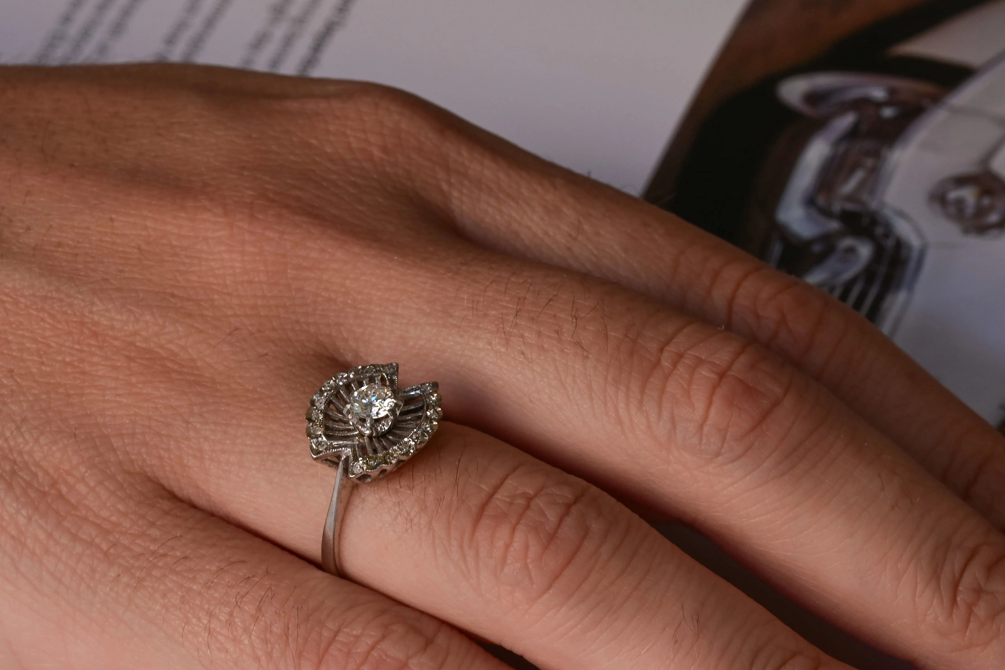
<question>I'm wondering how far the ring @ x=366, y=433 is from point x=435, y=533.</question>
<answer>0.012 m</answer>
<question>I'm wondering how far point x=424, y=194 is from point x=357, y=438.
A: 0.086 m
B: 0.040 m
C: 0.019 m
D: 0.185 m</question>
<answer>B</answer>
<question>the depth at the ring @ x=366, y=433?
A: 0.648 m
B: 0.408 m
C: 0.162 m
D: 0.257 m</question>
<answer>C</answer>
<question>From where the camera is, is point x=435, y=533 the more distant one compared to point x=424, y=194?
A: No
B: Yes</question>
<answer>A</answer>
